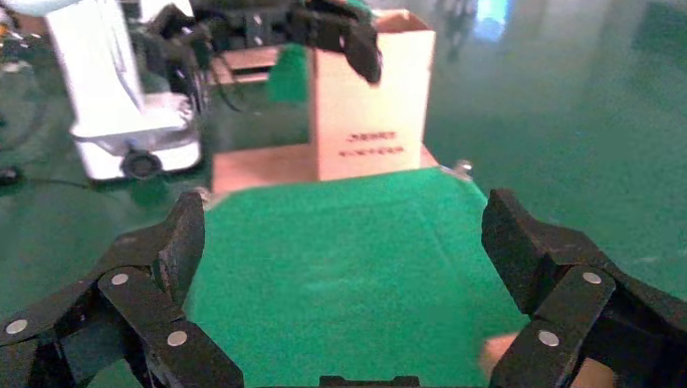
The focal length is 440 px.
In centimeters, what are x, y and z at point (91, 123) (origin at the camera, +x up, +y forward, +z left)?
(34.6, 206.6, 123.7)

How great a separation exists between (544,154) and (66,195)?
2.44 m

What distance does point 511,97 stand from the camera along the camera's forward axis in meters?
2.78

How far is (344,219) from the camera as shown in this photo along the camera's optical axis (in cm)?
87.8

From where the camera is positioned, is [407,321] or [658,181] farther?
[658,181]

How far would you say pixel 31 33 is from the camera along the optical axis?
3.95 m

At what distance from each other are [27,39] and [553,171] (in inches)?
178.48

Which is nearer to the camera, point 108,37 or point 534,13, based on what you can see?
point 108,37

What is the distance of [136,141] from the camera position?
2.14 m

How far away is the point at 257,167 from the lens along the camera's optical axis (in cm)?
212.3

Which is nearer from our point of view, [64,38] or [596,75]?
[64,38]

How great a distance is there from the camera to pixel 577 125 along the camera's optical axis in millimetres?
2484

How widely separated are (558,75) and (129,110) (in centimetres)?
272.2

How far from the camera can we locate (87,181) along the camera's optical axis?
88.87 inches

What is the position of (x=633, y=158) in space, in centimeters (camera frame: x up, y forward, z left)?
(17.6, 223.0, -142.8)

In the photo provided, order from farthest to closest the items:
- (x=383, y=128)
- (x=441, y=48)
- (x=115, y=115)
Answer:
(x=441, y=48) > (x=115, y=115) > (x=383, y=128)

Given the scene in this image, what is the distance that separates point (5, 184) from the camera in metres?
2.23

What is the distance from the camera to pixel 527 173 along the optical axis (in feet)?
6.93

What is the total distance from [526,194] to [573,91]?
1.25 meters

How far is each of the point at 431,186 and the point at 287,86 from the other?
1660 millimetres

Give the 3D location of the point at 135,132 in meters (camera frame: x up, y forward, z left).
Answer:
(0.305, 2.111, 1.038)

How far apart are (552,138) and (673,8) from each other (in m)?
2.89

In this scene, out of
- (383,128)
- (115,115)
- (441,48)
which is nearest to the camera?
(383,128)
